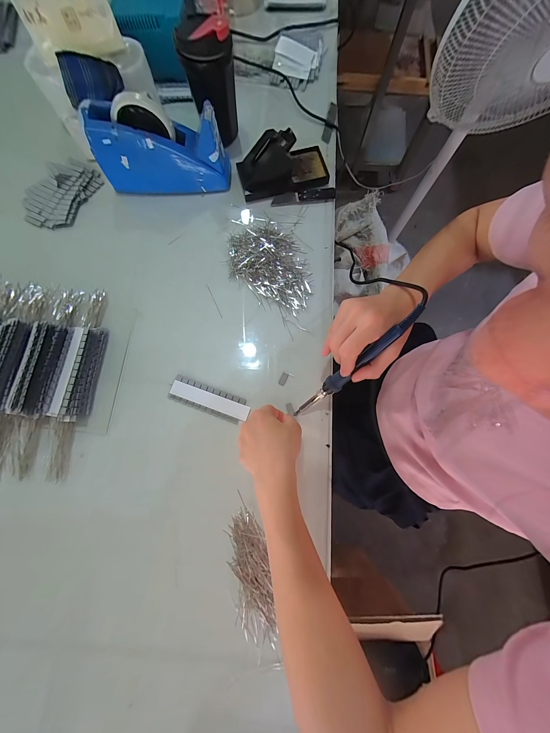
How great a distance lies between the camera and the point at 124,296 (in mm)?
412

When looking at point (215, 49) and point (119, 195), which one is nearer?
point (215, 49)

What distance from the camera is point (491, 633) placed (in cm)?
96.9

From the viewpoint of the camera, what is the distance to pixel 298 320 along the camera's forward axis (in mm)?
416

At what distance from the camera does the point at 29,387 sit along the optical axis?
0.345 m

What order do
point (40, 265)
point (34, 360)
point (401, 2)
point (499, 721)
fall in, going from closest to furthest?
point (499, 721) < point (34, 360) < point (40, 265) < point (401, 2)

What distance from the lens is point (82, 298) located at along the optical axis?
1.353ft

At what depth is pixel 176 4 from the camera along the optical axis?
42.7 centimetres

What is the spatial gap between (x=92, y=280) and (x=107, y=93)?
1.012 feet

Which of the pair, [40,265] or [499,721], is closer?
[499,721]

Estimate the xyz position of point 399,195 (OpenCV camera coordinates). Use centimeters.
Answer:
(73.6, -101.1, 147.7)

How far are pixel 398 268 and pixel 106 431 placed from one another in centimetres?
103.3

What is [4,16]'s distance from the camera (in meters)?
0.512

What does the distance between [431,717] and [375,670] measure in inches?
22.21

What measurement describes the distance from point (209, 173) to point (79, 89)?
9.07 inches

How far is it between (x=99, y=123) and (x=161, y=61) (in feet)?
0.773

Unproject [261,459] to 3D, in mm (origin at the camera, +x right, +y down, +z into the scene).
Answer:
(-14, 95, 256)

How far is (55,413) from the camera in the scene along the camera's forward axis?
34.6 cm

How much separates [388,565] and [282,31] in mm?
1711

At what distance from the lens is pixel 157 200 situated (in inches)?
18.18

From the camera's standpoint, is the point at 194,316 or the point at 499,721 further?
the point at 194,316

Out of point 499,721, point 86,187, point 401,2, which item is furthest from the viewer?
point 401,2

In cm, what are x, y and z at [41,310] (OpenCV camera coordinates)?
(-36.9, -8.8, 39.5)
